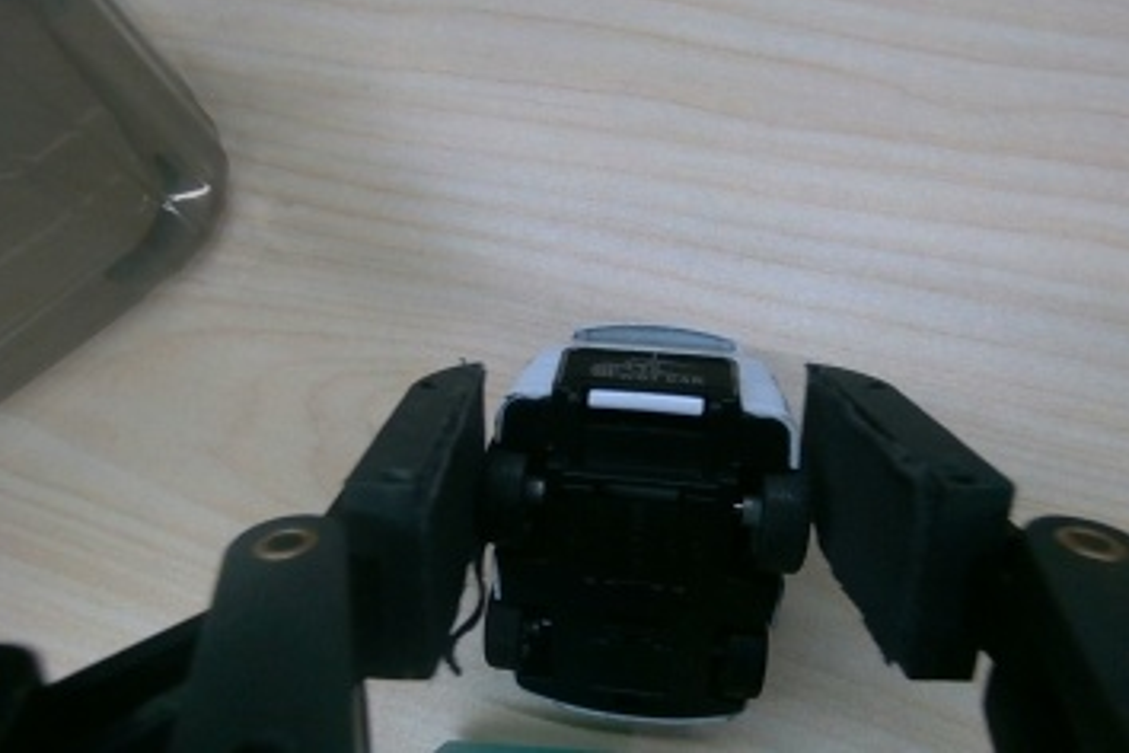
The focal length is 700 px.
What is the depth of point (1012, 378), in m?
0.134
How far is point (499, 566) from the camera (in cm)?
8.9
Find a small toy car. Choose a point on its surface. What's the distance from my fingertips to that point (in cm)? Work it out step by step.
Where the fingertips would meet: pixel (640, 410), depth ≈ 11.2 cm
Small toy car: pixel (636, 515), depth ≈ 8.5 cm
Ahead = object depth - fingertip depth = 8.5 - 11.2 = -2.7 cm
Right of the fingertips ≈ -0.3 cm
Down from the fingertips ≈ 1.1 cm
Distance = √(ahead² + right² + down²) = √((-2.7)² + (-0.3)² + 1.1²) = 2.9 cm
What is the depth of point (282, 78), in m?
0.170
